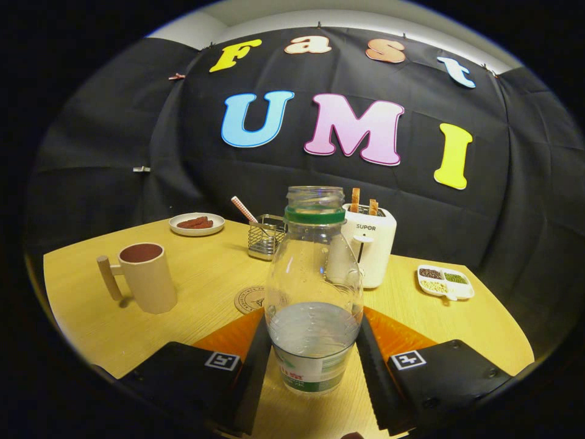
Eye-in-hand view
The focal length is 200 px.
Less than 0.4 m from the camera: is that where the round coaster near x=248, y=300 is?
yep
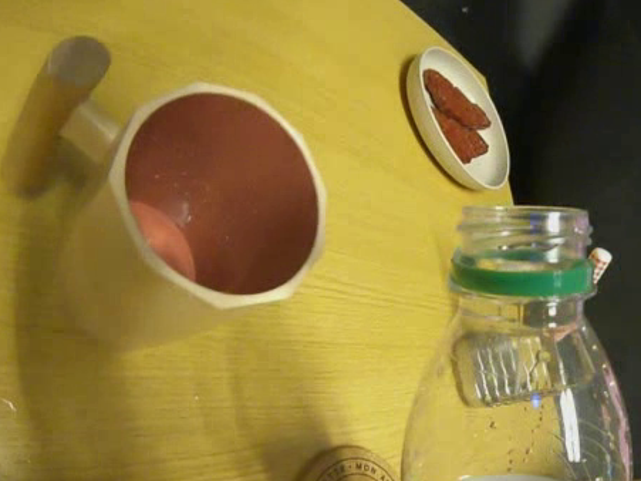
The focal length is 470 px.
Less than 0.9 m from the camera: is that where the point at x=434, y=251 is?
yep
